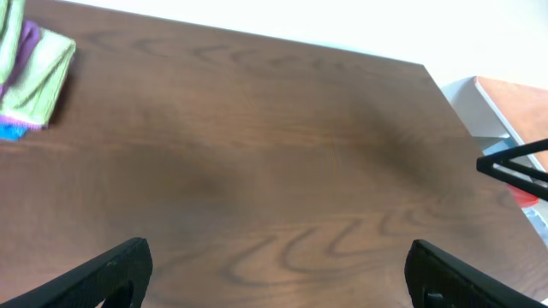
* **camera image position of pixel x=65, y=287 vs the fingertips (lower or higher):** lower
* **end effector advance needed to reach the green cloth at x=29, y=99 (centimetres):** 29.6
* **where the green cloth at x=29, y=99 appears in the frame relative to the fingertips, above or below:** above
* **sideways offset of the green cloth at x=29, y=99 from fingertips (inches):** left by 13.2
